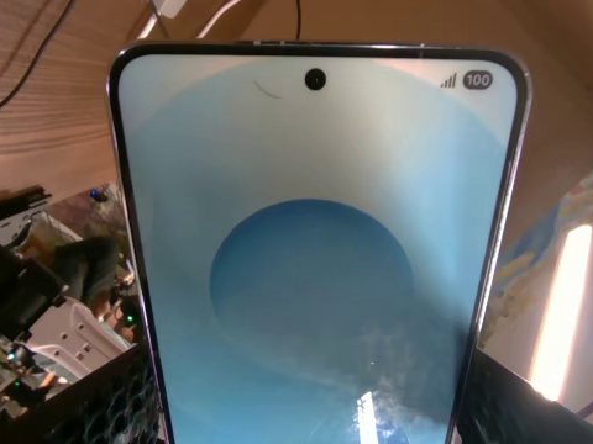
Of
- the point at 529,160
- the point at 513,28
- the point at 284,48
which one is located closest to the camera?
the point at 284,48

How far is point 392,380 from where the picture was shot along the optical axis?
8.6 centimetres

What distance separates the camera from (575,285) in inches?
93.66

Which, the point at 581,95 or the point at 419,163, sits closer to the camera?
the point at 419,163

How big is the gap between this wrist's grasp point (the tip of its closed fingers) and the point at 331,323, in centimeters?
1.9

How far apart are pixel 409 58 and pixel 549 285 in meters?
3.346

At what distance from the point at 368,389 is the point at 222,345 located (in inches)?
1.31

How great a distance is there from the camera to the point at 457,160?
0.226ft

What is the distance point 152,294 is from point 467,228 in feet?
0.205

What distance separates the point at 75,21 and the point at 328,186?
44.4 cm

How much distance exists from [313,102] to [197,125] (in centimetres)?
2.0

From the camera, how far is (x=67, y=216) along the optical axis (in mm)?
2102

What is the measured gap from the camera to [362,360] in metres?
0.085

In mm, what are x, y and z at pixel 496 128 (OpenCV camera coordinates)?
(34, -16, 66)

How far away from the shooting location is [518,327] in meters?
2.880

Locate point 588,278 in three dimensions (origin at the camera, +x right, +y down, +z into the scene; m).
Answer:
(1.949, 0.375, 2.570)

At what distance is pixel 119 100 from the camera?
0.068 metres

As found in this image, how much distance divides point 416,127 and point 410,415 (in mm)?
63

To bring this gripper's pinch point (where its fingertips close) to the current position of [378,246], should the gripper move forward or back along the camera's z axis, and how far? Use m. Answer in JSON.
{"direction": "back", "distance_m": 0.019}

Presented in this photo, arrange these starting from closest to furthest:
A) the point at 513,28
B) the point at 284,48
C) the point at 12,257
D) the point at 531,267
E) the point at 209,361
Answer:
the point at 284,48 < the point at 209,361 < the point at 12,257 < the point at 513,28 < the point at 531,267

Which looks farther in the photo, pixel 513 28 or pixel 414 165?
pixel 513 28

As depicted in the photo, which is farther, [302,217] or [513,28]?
[513,28]

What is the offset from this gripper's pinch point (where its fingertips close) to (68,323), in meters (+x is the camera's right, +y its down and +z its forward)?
(-0.257, 0.080, 0.359)

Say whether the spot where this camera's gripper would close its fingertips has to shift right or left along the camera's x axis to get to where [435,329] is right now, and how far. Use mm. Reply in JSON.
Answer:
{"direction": "right", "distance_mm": 26}

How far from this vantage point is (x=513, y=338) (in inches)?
113.03

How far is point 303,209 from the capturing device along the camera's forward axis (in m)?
0.074

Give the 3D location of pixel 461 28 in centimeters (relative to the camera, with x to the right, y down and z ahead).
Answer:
(33.3, -39.0, 79.1)
